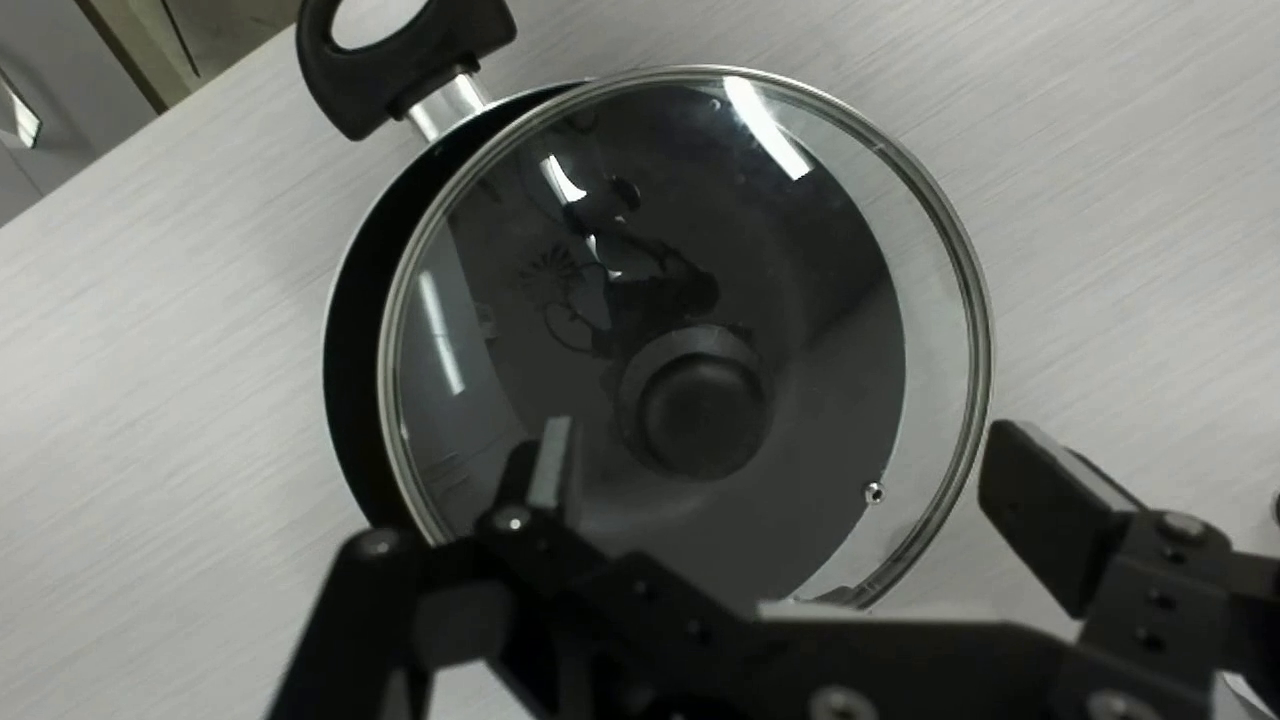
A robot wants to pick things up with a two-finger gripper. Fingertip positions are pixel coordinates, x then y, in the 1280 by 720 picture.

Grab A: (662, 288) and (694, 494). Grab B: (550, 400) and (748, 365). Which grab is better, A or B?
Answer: A

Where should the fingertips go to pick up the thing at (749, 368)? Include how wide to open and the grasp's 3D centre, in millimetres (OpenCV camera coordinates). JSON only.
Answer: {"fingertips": [[586, 412], [798, 382]], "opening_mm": 85, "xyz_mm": [19, 14, 291]}

